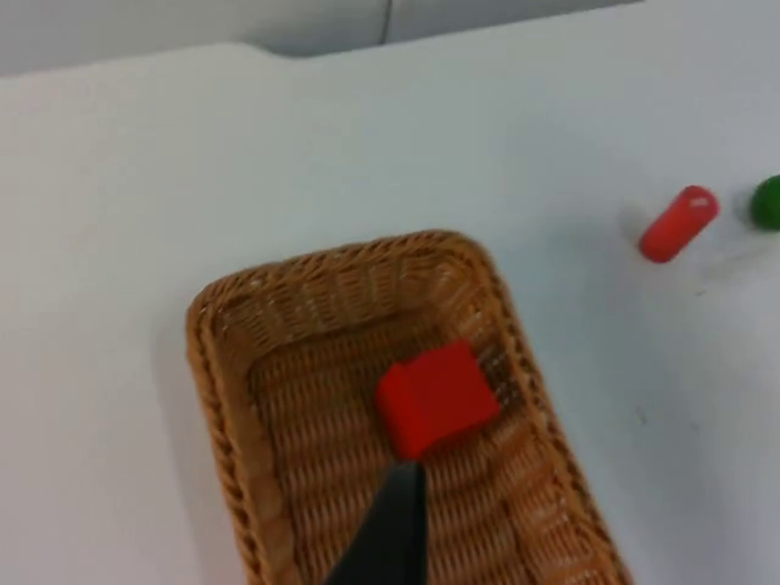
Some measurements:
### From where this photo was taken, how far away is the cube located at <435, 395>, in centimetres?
approx. 41.7 cm

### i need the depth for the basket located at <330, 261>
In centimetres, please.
approx. 44.9 cm

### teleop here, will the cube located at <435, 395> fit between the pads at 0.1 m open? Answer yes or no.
yes

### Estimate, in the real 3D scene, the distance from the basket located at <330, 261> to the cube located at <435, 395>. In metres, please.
approx. 0.103 m

